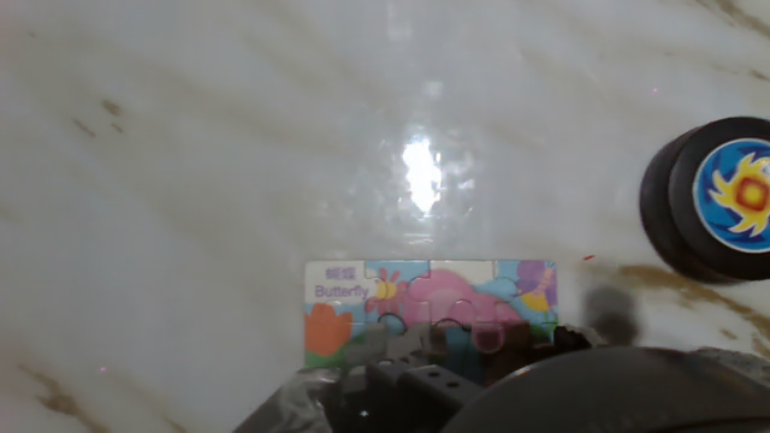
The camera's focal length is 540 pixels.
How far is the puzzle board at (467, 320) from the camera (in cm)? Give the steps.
Actual size: about 12.0 cm
Opposite edges: (304, 319), (557, 322)
Size in pixels = sqrt((557 - 304)^2 + (322 - 319)^2) = 253 px
Depth = focal length * actual size / size in pixels = 540 * 12.0 / 253 = 25.6 cm
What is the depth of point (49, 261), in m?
0.264
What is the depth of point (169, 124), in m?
0.269
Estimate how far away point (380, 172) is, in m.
0.267
